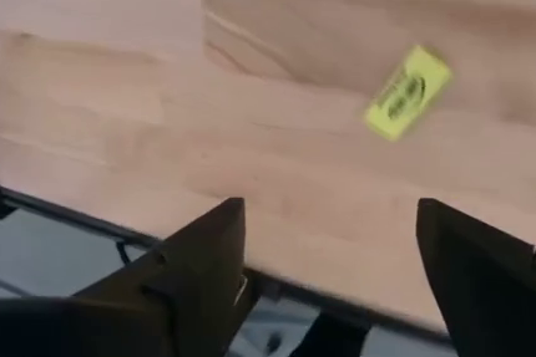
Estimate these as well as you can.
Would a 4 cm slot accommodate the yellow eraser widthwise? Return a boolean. True
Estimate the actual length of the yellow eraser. 4.8 cm, roughly.
